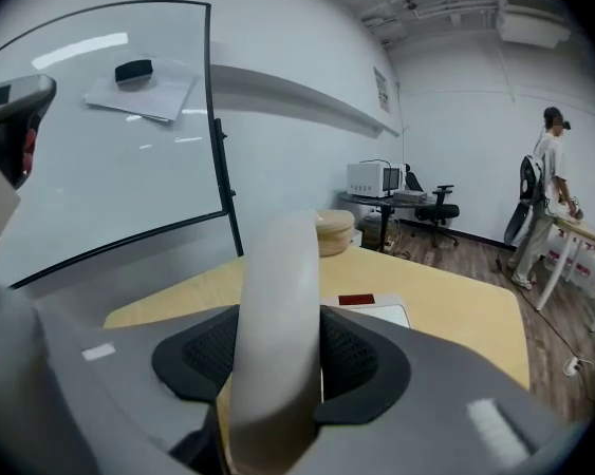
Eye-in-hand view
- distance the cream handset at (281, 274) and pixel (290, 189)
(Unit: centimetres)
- Around 102.8 centimetres.
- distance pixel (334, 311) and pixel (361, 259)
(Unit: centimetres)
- Around 31.2 centimetres.
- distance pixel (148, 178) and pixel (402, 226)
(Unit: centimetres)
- Around 306.1 centimetres.
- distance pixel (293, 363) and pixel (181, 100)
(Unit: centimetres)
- Around 63.4 centimetres.
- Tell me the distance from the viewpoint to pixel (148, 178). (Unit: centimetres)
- I'd say 32.9 centimetres.
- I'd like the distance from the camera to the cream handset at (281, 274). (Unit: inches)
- The camera is 3.7 inches from the cream handset at (281, 274).
